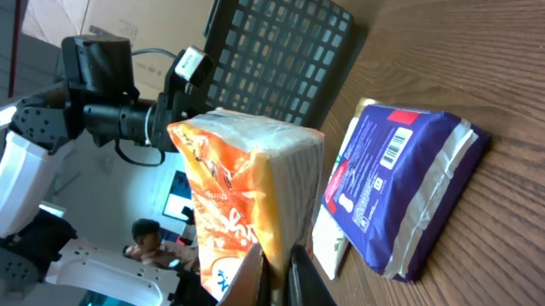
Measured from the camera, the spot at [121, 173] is 3706 millimetres away.
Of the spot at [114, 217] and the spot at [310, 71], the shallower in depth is the spot at [310, 71].
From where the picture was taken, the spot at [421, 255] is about 230 millimetres away.
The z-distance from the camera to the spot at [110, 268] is 495 millimetres.
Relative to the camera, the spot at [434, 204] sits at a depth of 220 millimetres.
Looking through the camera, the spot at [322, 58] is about 571 millimetres away.
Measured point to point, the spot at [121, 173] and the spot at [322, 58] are 3703 millimetres apart.
